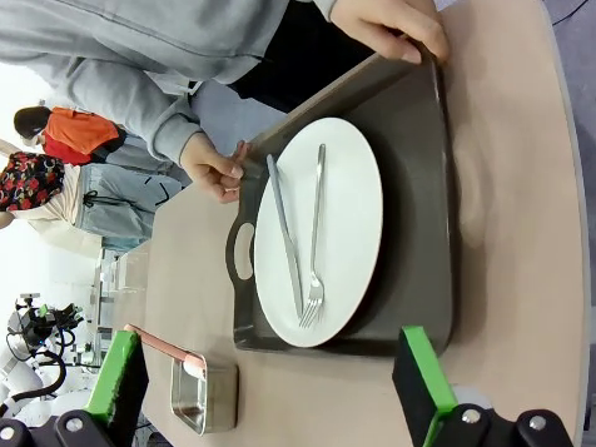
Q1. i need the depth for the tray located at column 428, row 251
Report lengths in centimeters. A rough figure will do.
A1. 38 cm

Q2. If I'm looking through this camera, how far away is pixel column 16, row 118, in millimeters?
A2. 3374 mm

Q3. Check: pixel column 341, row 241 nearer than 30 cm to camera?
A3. No

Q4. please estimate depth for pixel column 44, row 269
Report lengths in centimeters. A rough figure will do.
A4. 374 cm

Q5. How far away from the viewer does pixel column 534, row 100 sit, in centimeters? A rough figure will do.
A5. 31 cm

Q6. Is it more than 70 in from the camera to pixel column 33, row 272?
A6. Yes

